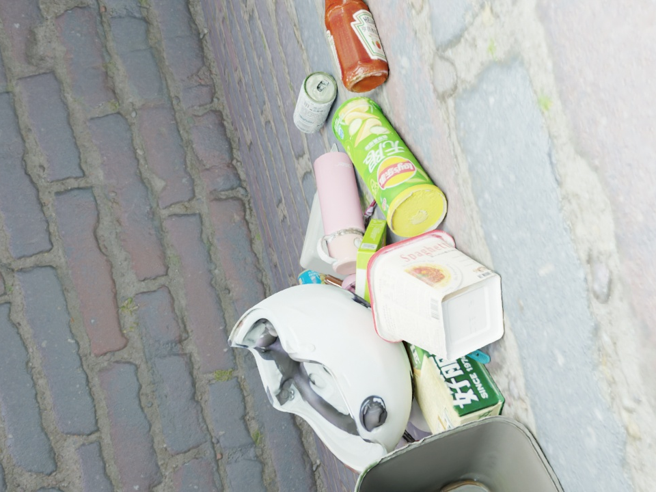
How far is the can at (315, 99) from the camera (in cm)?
108.1
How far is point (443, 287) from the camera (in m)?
0.613
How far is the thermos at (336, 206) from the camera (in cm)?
99.8
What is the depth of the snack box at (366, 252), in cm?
88.9
